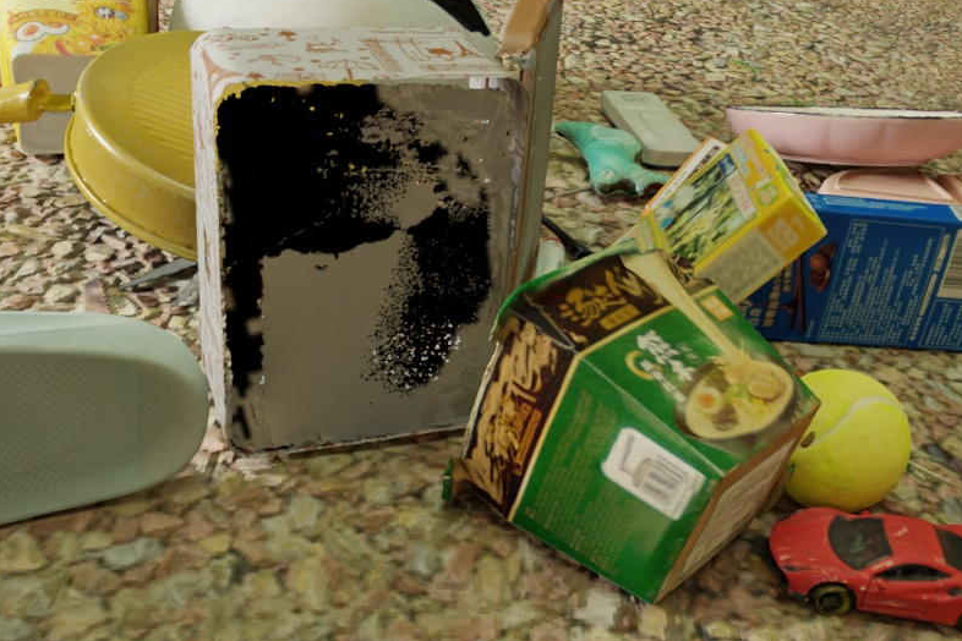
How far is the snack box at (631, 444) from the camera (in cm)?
46.8
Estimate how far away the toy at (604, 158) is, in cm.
81.5
